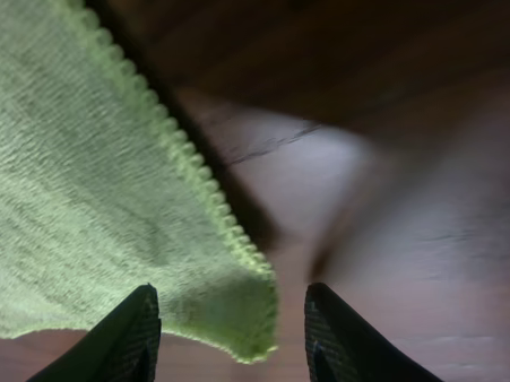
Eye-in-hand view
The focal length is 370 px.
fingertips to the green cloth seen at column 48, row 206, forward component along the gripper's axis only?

0.4 in

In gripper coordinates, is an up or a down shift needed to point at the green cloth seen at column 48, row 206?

up

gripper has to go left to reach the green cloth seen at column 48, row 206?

yes

